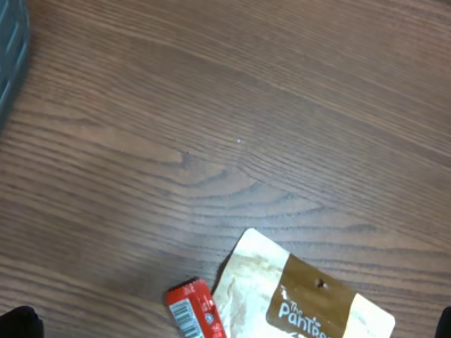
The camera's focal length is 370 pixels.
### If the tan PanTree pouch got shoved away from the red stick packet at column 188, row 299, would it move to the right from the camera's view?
yes

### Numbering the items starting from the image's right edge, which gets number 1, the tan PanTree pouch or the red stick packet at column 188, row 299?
the tan PanTree pouch

